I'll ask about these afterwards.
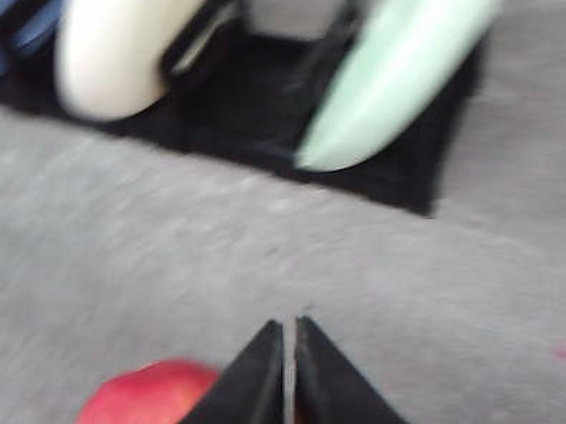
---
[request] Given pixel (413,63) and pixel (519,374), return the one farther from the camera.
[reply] pixel (519,374)
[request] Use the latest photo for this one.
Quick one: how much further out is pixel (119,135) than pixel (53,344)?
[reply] about 2.9 inches
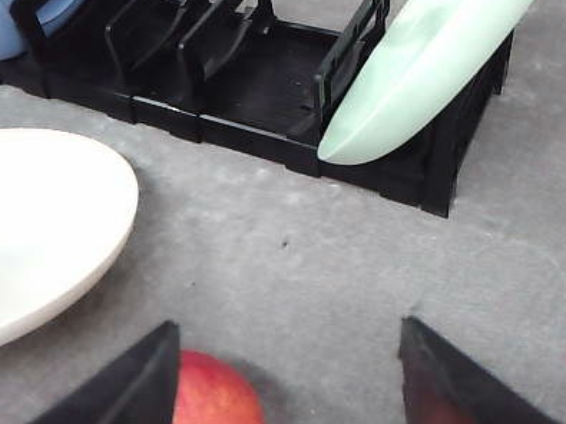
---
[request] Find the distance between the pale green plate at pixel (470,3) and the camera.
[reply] about 9.4 inches
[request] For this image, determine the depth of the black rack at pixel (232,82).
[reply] about 17.4 inches
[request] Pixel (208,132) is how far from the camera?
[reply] about 16.3 inches
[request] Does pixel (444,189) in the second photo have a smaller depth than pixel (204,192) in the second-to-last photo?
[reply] yes
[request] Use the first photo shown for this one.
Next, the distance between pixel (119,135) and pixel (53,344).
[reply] about 5.9 inches
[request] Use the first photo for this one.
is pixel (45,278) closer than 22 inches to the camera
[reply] yes
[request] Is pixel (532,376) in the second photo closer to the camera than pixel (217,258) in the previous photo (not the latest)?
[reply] yes
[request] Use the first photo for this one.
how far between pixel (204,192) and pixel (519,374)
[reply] about 8.5 inches
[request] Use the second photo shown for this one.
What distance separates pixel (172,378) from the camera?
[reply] about 4.6 inches
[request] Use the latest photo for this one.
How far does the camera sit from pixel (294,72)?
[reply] about 17.4 inches
